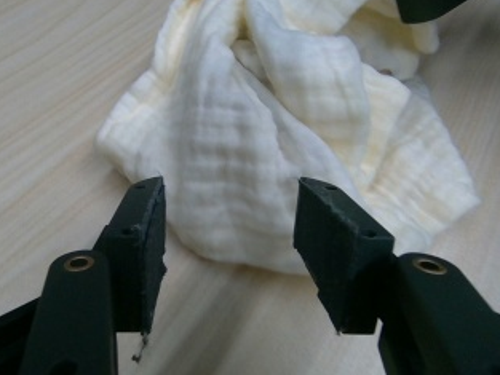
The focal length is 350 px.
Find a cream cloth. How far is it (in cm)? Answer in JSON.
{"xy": [264, 106], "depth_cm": 12.7}
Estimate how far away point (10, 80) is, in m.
0.180
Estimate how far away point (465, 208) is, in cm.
14.5
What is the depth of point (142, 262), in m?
0.072
